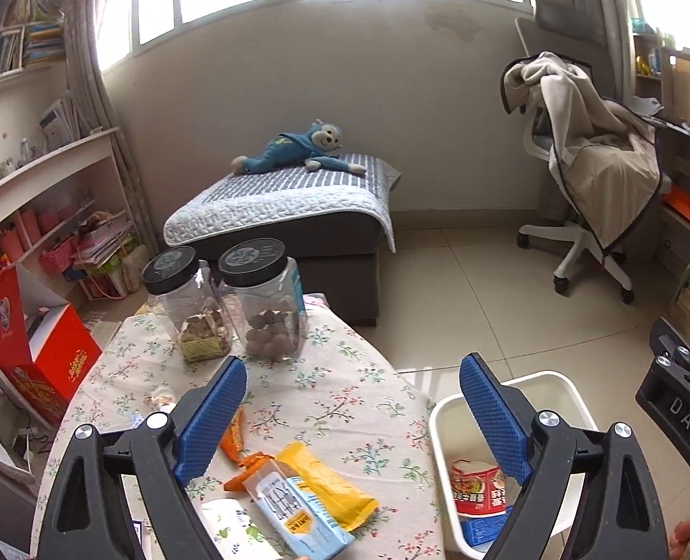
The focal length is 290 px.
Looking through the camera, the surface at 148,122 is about 968mm away.
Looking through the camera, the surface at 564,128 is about 548mm away.
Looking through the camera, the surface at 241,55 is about 848mm away.
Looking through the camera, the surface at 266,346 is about 408mm away.
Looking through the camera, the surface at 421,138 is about 1049mm away.
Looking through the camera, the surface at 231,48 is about 828mm away.
